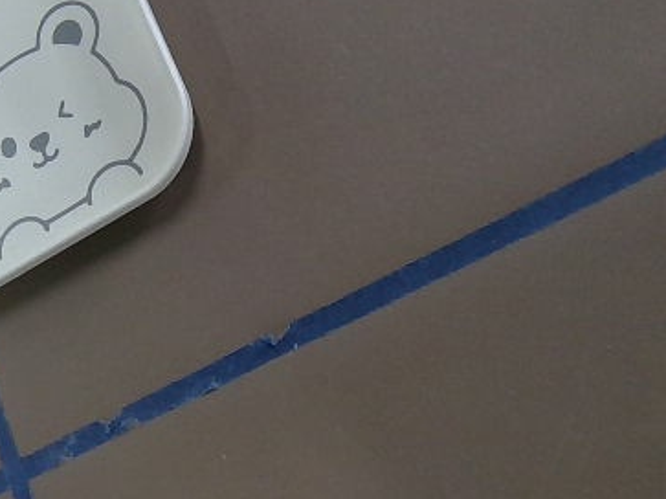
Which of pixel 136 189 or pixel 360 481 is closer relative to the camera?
pixel 360 481

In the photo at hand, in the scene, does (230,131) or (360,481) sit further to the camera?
(230,131)

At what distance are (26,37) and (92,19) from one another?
0.035 m

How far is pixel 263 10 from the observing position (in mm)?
341

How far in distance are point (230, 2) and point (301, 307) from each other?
128mm

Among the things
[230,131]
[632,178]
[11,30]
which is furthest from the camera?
[11,30]

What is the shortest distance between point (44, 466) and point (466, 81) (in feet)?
0.755

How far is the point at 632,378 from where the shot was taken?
289mm

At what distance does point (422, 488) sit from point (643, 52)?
0.168m

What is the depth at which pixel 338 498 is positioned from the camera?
1.021ft

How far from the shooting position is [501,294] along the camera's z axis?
304mm

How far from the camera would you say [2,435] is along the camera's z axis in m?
0.354

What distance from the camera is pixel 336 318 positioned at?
0.319 m

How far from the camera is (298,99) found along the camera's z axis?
1.092 feet

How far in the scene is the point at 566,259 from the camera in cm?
29.9

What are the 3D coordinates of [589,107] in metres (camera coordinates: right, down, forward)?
(0.087, -0.049, 0.303)

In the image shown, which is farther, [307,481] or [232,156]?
[232,156]

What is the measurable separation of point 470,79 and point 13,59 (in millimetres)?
202

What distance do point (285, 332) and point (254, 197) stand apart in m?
0.055

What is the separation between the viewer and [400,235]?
0.316 metres

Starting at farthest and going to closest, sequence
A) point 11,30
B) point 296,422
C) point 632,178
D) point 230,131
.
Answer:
point 11,30 > point 230,131 > point 296,422 > point 632,178

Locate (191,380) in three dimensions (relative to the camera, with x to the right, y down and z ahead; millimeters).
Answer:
(-56, 52, 332)

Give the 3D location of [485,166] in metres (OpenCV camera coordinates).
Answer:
(0.054, -0.030, 0.310)
